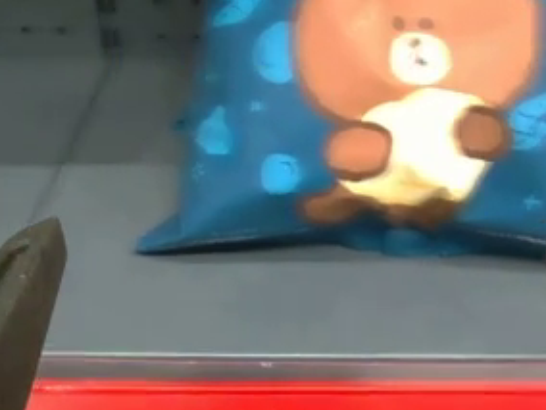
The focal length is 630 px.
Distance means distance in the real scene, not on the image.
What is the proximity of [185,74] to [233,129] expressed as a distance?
8.40 inches

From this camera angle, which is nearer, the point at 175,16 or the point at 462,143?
the point at 462,143

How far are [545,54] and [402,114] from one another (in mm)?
55

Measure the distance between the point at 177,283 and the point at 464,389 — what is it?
0.119 meters

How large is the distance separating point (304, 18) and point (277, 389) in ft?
0.445

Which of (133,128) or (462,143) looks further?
(133,128)

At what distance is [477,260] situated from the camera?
27.0 cm

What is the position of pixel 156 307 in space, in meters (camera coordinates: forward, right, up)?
(0.244, -0.046, -0.040)

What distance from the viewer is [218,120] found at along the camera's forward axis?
0.253 metres

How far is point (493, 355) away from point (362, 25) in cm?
12.9

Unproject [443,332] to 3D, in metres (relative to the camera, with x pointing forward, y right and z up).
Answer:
(0.232, 0.064, -0.048)

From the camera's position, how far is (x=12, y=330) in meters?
0.095

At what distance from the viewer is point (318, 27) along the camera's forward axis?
0.237 m

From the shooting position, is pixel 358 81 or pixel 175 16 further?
pixel 175 16

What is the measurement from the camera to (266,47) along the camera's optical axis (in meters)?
0.243

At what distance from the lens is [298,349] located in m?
0.224

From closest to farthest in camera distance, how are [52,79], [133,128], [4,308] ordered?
[4,308]
[133,128]
[52,79]

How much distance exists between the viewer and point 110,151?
0.352 meters

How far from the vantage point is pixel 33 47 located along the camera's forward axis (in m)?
0.467

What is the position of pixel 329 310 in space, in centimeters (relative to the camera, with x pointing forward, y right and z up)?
(24.3, 2.2, -4.2)

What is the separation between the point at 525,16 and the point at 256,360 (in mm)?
158

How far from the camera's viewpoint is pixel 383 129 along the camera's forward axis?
23.7 centimetres

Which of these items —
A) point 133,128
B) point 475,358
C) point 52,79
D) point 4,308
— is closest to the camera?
point 4,308
